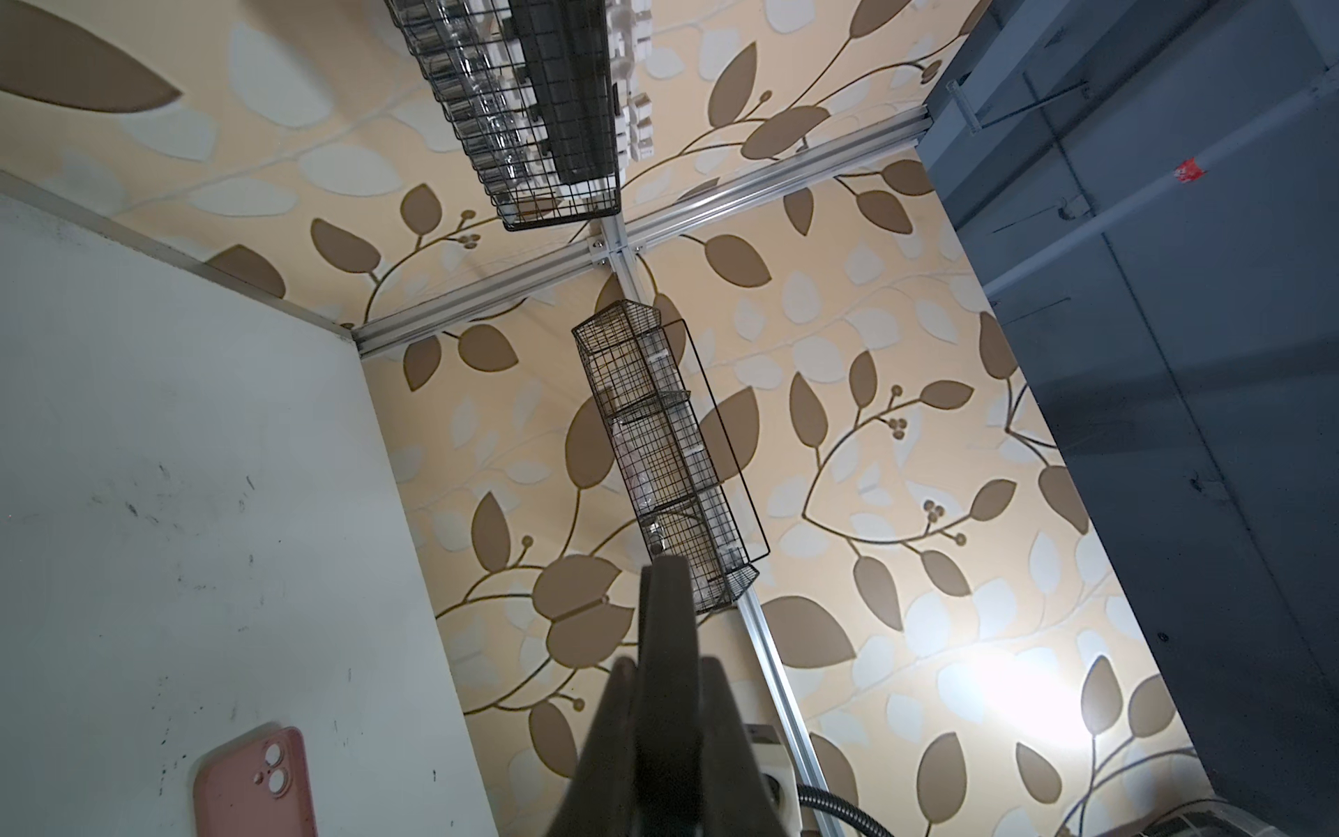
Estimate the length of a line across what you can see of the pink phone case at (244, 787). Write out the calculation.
Actual span ≈ 7.9 cm
Endpoints: (194, 792), (308, 781)
Span in pixels = √((308 - 194)² + (792 - 781)²) = 115 px
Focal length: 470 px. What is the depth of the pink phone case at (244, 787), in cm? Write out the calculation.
Distance from the camera = focal length × actual span / span in pixels = 470 × 7.9 / 115 = 32.3 cm
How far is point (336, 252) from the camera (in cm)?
54.7
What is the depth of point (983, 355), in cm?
73.7
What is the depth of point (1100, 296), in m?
2.604
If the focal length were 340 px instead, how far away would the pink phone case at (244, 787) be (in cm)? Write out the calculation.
Distance from the camera = focal length × actual span / span in pixels = 340 × 7.9 / 115 = 23.4 cm
